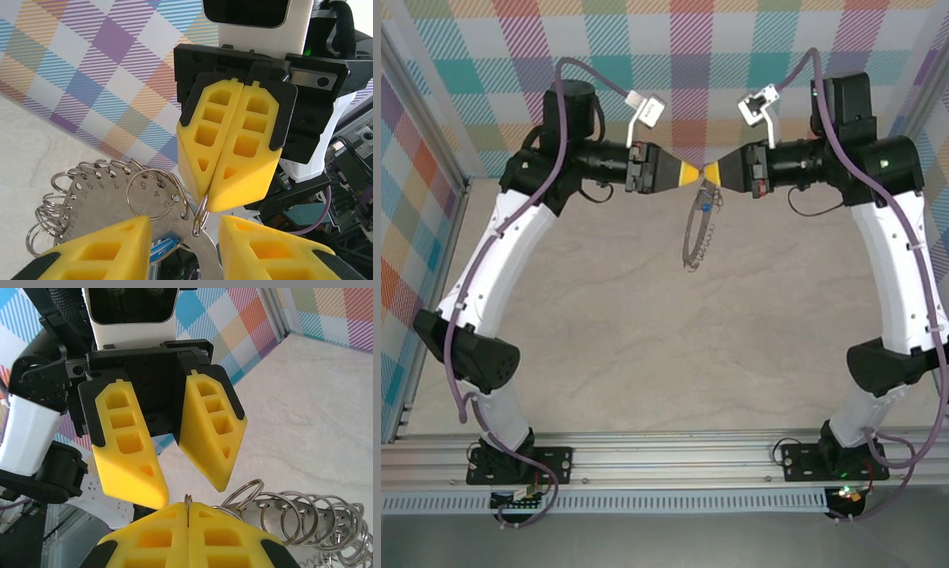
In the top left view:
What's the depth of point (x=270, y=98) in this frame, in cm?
Around 11.2 cm.

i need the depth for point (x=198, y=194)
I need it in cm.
Maybe 9.9 cm.

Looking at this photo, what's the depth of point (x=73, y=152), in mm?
Roughly 659 mm from the viewpoint.

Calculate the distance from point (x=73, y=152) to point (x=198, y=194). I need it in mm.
Looks like 646 mm.

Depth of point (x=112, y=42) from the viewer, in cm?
I'd estimate 61.2 cm.

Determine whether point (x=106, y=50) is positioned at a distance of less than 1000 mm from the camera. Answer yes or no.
Yes

